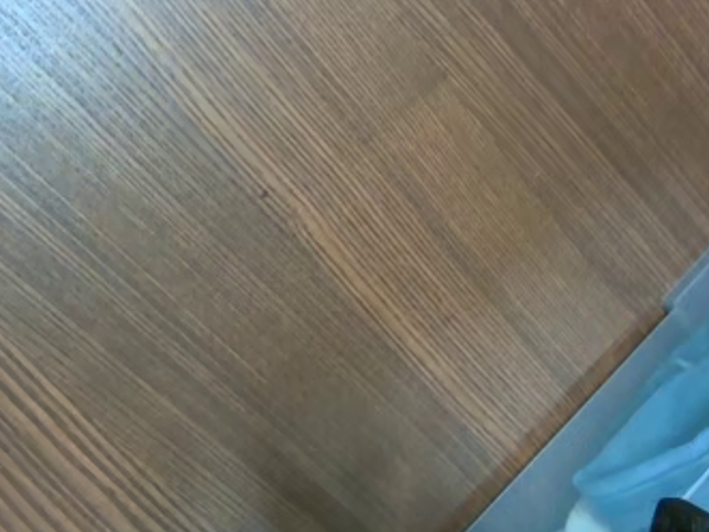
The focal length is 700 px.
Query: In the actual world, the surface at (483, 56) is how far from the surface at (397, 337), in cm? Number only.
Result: 13.7
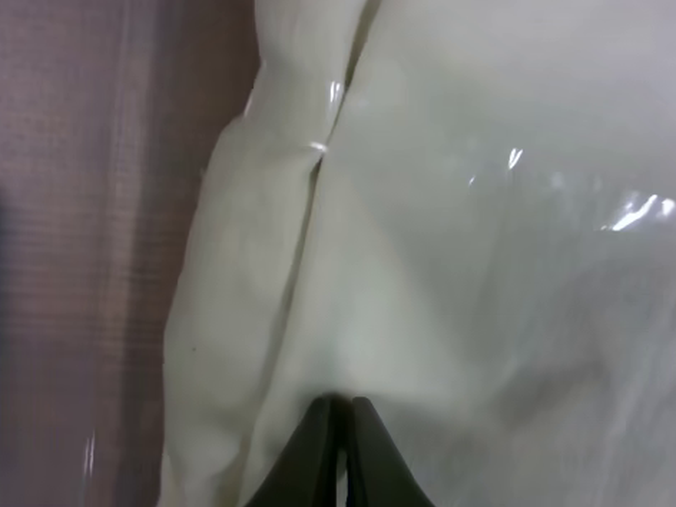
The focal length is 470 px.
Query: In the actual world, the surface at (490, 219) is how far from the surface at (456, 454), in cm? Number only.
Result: 7.2
